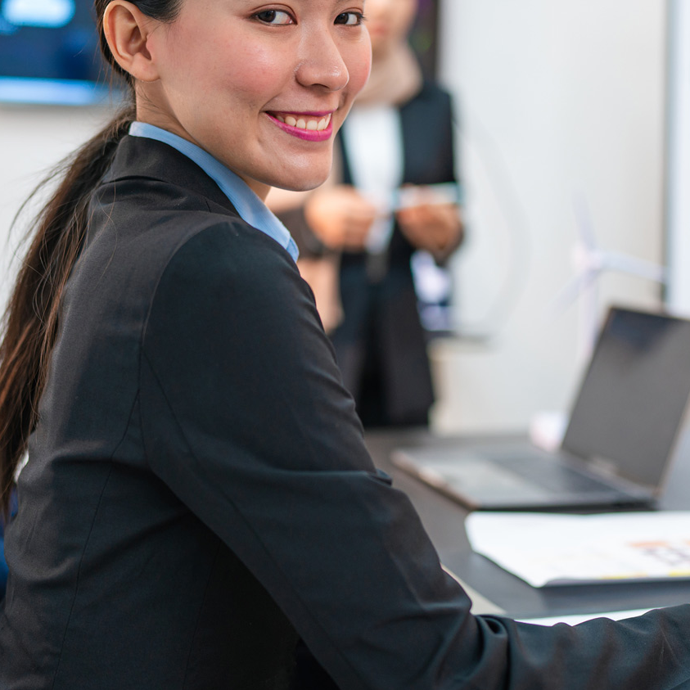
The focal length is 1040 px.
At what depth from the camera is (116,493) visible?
0.75m

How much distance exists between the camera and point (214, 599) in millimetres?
771

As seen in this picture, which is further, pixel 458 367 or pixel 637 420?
pixel 458 367

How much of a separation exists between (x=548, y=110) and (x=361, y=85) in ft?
7.70

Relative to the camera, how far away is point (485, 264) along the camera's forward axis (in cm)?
315

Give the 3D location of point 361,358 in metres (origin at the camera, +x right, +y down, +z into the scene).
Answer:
(0.04, 0.03, 2.38)

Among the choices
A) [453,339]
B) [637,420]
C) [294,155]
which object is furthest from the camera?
[453,339]

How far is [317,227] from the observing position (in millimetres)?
2323

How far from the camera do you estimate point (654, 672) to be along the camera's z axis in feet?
2.52

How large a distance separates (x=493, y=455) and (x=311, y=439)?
0.98 m

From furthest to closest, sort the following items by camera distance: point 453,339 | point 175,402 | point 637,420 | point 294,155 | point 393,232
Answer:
point 453,339 → point 393,232 → point 637,420 → point 294,155 → point 175,402

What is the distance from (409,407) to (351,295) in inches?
11.3

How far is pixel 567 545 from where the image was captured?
1212 millimetres

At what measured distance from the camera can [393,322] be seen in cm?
237

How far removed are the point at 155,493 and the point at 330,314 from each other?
5.69 ft

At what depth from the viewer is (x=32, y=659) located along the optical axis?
0.79m

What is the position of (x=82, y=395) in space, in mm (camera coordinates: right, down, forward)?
(-189, 36, 756)

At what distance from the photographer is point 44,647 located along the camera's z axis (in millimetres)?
778

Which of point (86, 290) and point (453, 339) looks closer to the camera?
point (86, 290)

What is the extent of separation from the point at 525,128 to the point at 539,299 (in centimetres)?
53

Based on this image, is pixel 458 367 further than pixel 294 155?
Yes

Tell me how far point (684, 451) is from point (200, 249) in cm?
126

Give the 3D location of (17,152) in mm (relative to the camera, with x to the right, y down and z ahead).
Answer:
(-886, -522, 2819)
